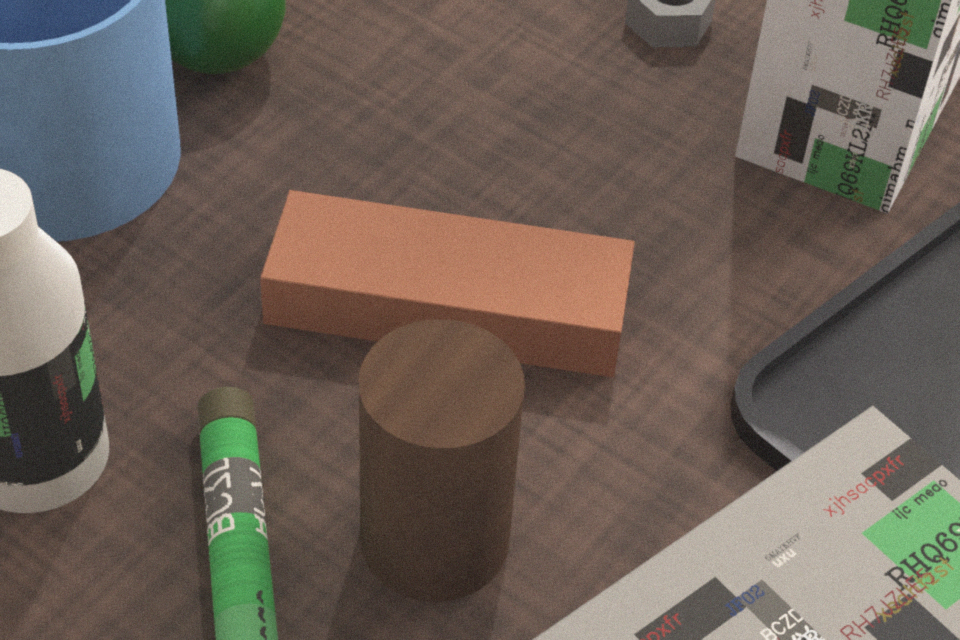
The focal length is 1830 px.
What's the depth to the point at 9,337, in cm?
53.0 cm
What is the depth value of the cylinder located at 438,457, in cm?
52.0 cm
I'd like the distance from the camera to the block located at 447,277. Use cm.
63.4 cm
Please give distance of the point at 230,585 from the block located at 447,277. Use cm.
13.9 cm
i need the depth for the point at 857,52
Use cm.
65.4 cm
